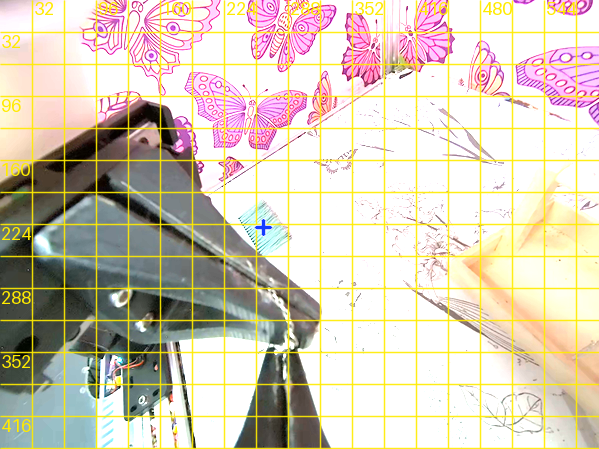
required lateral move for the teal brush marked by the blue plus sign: Left
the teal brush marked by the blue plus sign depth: 0.477 m
